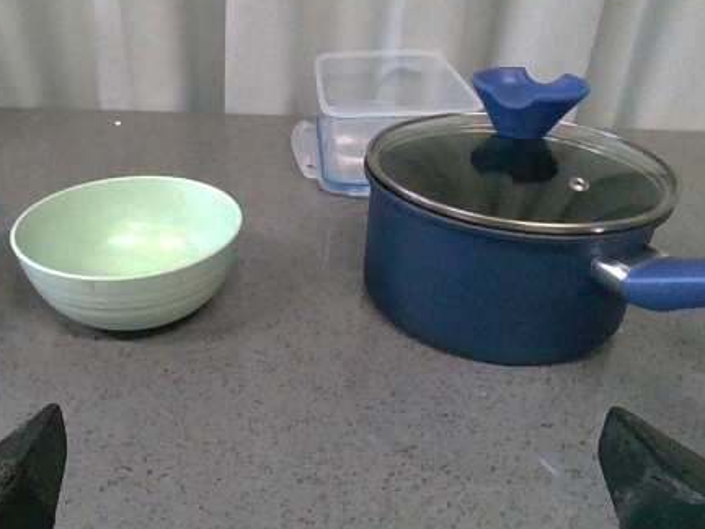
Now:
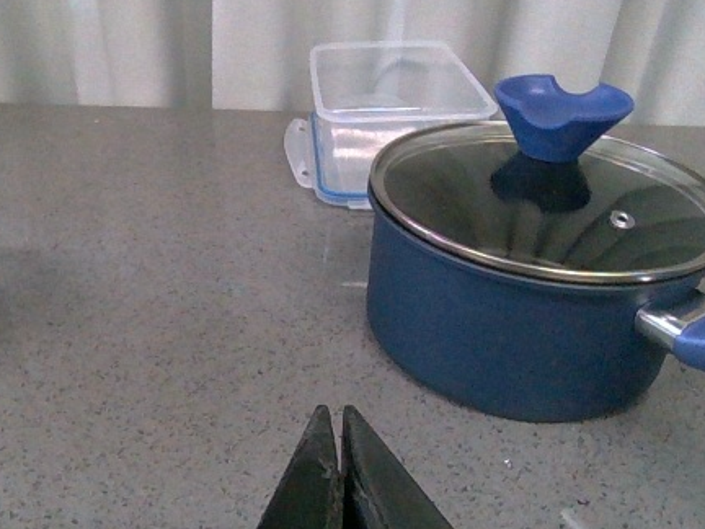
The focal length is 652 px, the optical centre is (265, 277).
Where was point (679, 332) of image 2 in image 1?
[625, 275]
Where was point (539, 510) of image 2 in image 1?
[509, 430]
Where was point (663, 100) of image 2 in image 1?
[642, 107]
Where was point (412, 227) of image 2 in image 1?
[401, 192]
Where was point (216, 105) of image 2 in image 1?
[228, 109]
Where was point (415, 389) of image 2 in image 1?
[405, 339]
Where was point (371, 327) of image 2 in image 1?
[367, 290]
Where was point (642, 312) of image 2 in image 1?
[596, 261]
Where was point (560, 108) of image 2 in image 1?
[528, 92]
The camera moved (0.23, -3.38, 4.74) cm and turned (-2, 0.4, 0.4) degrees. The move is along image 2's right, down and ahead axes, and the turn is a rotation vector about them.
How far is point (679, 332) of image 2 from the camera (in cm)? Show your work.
Same point in image 1: (625, 275)
Lens distortion: small
Corrected for the turn = (625, 275) rotated by (2, -0.4, -0.4) degrees = (619, 250)
Shift in y = 250 - 332 = -82 px
Pixels from centre = 250 - 277 = -27 px
Depth = (focal length · move down - pixels from centre · move ahead) / shift = (652 · (-3.38) - (-27) · 4.74) / (-82) = (-2203.76 - (-127.98)) / (-82) = -2075.78 / (-82) = 25.3 cm
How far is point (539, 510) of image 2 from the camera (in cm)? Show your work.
Same point in image 1: (509, 430)
Lens distortion: small
Corrected for the turn = (509, 430) rotated by (2, -0.4, -0.4) degrees = (503, 404)
Shift in y = 404 - 510 = -106 px
Pixels from centre = 404 - 277 = 127 px
Depth = (focal length · move down - pixels from centre · move ahead) / shift = (652 · (-3.38) - 127 · 4.74) / (-106) = (-2203.76 - 601.98) / (-106) = -2805.74 / (-106) = 26.5 cm
